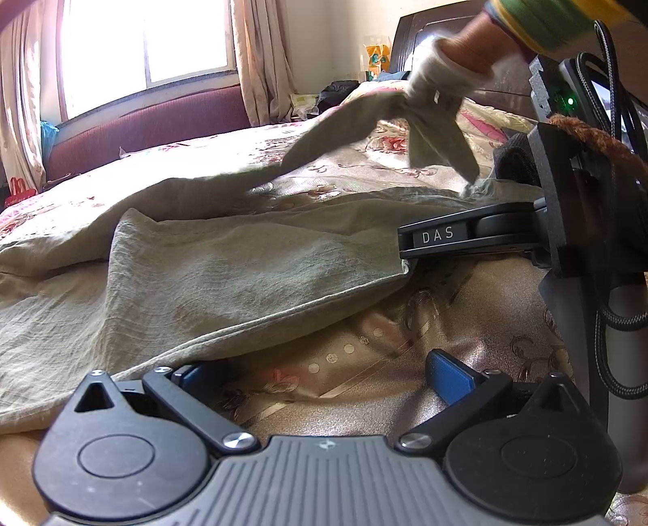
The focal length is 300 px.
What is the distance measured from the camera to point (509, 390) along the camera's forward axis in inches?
3.14

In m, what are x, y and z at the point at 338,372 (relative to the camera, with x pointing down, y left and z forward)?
(0.038, -0.004, 0.127)

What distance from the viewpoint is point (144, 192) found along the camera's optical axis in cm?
20.6

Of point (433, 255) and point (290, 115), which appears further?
point (290, 115)

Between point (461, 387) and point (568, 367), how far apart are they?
0.08m

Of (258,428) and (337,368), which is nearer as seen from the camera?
(258,428)

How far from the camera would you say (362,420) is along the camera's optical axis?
107mm

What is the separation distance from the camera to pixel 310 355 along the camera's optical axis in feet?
0.44

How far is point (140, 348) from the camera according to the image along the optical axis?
127 mm

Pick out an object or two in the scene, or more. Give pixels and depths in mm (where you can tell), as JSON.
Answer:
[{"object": "maroon window seat", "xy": [154, 130]}, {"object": "floral bedspread", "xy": [365, 405], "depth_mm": 113}]

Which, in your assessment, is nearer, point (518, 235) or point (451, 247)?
point (518, 235)

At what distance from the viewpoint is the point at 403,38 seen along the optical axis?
103.0cm

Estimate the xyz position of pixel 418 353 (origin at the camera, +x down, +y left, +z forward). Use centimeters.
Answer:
(3.3, -4.2, 13.5)

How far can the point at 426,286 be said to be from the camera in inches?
6.77

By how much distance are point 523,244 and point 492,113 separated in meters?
0.74

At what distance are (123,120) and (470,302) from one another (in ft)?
7.33

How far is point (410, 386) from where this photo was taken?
0.393 ft

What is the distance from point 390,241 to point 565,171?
0.494ft
